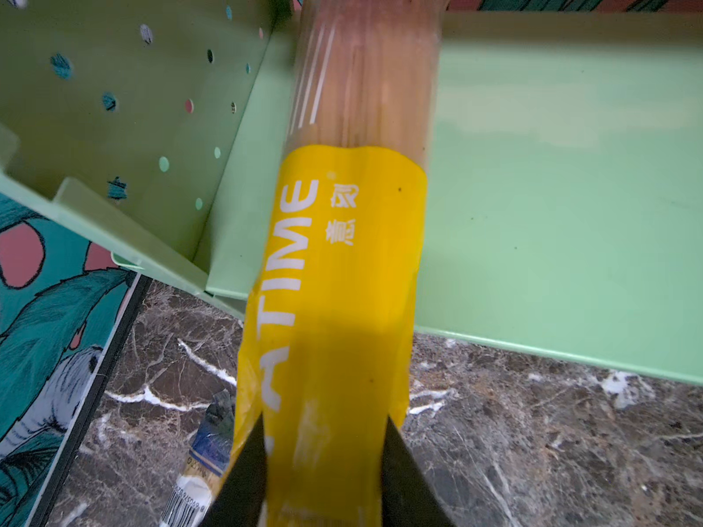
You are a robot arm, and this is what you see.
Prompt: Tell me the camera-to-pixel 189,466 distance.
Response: approx. 0.200 meters

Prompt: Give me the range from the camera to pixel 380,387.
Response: approx. 0.082 meters

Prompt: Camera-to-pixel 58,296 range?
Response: approx. 0.240 meters

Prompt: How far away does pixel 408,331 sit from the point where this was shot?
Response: approx. 0.099 meters

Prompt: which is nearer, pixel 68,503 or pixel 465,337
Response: pixel 465,337

